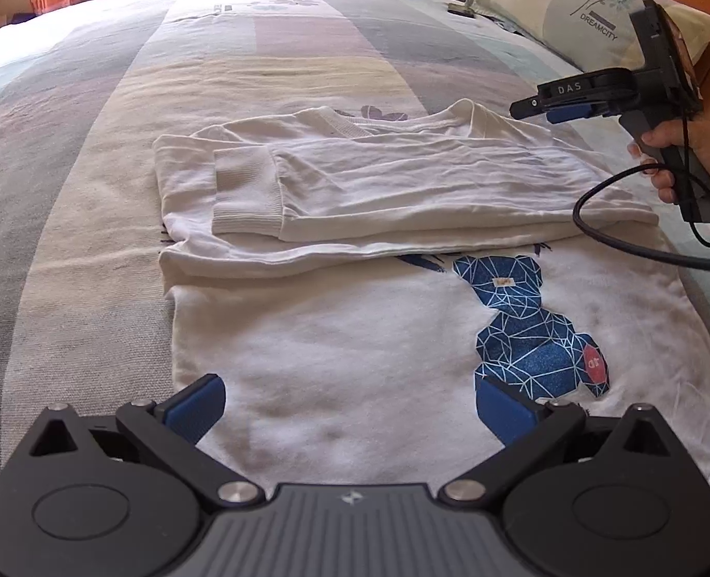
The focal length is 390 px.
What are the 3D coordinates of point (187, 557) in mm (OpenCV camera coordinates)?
(-24, 38, 41)

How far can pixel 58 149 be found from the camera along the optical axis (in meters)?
0.265

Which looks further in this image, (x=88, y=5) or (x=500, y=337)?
(x=88, y=5)

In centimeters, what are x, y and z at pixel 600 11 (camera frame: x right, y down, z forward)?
(54.9, -61.4, 55.7)

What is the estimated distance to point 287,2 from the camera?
651 mm

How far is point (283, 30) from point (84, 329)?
537 millimetres

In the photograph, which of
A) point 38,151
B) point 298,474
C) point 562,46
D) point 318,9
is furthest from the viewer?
point 562,46

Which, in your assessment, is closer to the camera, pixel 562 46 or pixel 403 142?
pixel 403 142

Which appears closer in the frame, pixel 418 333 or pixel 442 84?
pixel 418 333

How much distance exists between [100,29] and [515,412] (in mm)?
881

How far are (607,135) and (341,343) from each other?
1.791 feet

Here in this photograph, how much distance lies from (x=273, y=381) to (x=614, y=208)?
0.325 m

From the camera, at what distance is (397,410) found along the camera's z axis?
0.181 metres

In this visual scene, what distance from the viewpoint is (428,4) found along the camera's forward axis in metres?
0.873

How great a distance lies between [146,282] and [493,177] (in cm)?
27.4

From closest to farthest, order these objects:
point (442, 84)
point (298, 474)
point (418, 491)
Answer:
point (418, 491) < point (298, 474) < point (442, 84)

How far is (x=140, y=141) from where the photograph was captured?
28.0cm

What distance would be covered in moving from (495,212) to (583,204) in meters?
0.103

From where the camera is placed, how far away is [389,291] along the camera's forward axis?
22.4cm

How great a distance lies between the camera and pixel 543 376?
0.201m

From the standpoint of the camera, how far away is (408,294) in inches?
8.83

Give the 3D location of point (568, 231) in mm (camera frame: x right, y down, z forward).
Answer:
(175, -47, 280)

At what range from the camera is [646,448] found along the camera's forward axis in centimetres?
6.8
